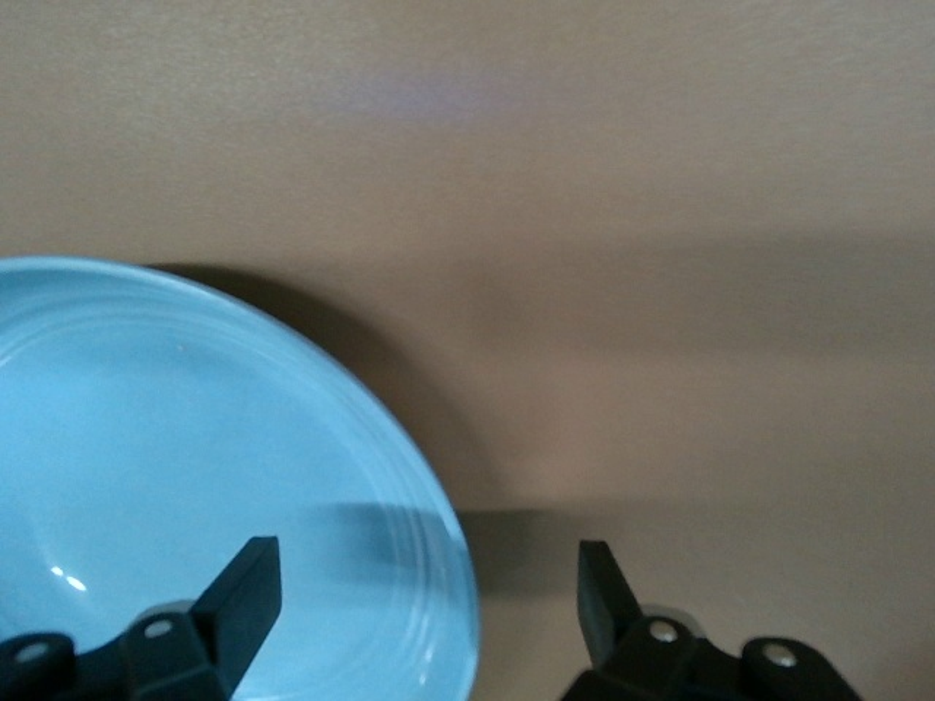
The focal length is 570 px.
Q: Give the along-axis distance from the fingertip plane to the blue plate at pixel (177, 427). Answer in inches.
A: about 0.2 inches
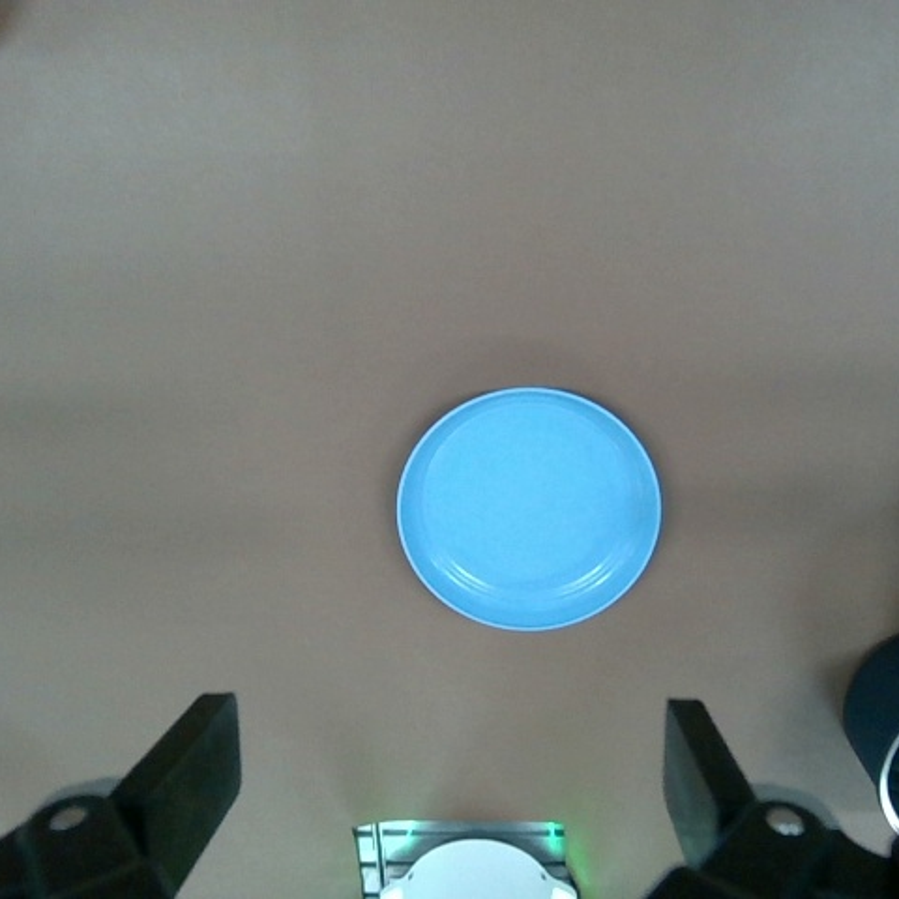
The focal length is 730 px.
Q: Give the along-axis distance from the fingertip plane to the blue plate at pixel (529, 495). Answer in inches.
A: about 15.5 inches
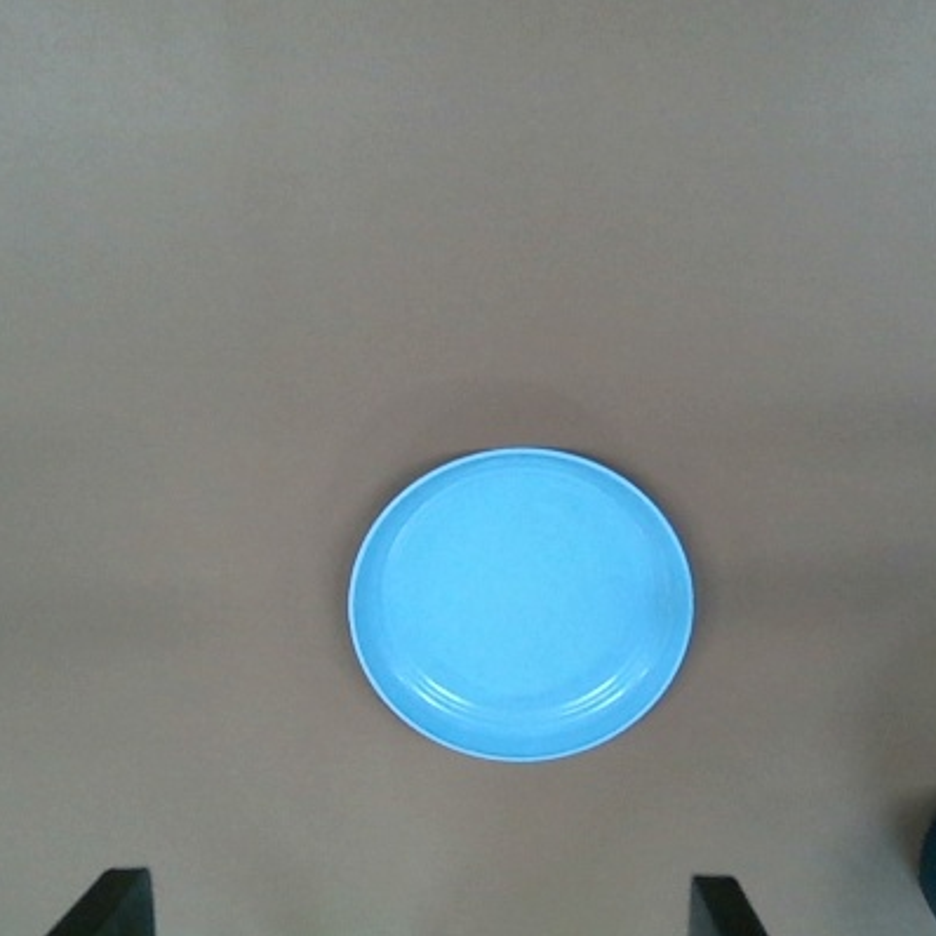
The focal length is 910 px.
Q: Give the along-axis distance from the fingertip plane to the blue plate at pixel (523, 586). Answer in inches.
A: about 14.8 inches
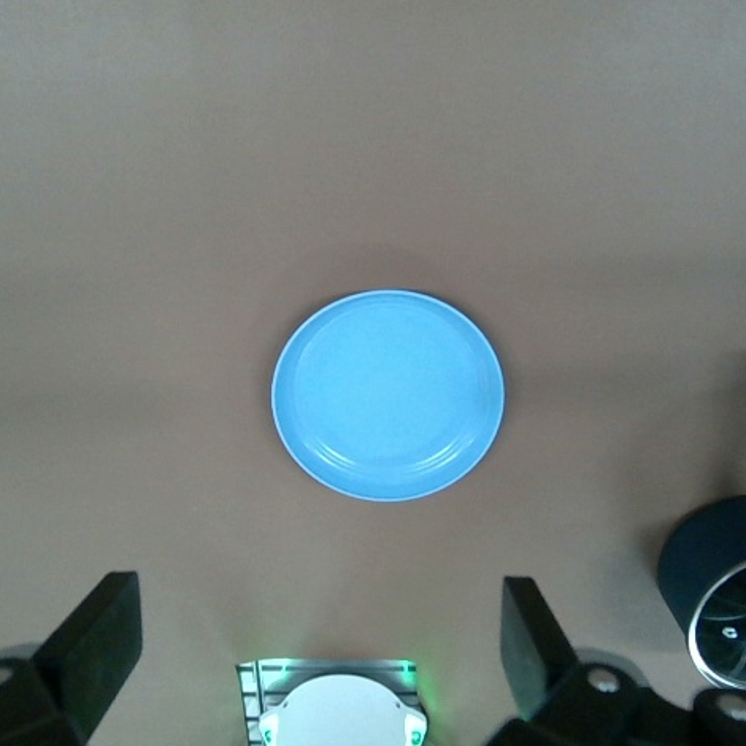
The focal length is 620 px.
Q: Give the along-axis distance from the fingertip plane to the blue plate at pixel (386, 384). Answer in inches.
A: about 14.8 inches
